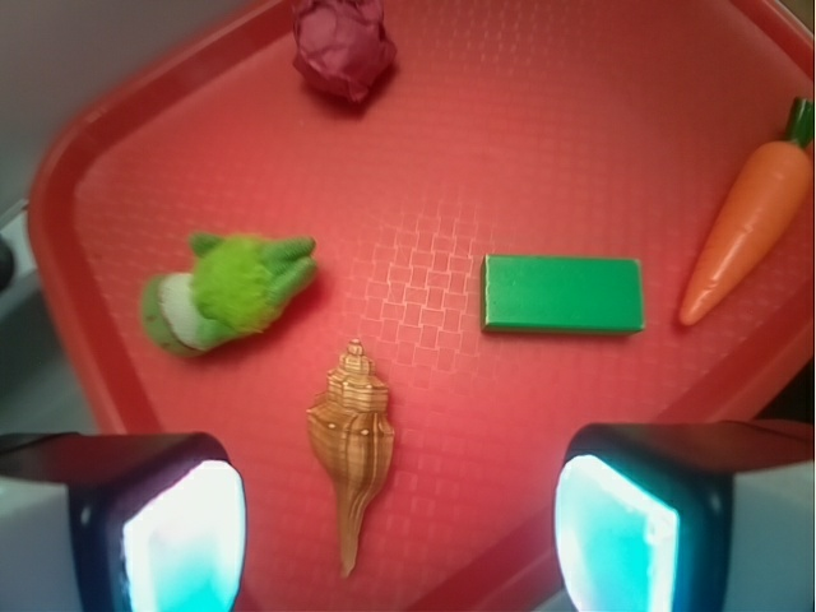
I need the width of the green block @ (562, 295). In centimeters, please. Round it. 3 centimeters
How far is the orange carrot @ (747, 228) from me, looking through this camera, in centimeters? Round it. 16 centimeters
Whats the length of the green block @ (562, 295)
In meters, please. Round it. 0.06 meters
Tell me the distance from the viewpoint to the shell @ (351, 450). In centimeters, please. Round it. 14 centimeters
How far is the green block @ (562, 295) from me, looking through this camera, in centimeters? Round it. 16 centimeters
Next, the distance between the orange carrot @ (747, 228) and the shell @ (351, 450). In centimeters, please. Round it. 18 centimeters
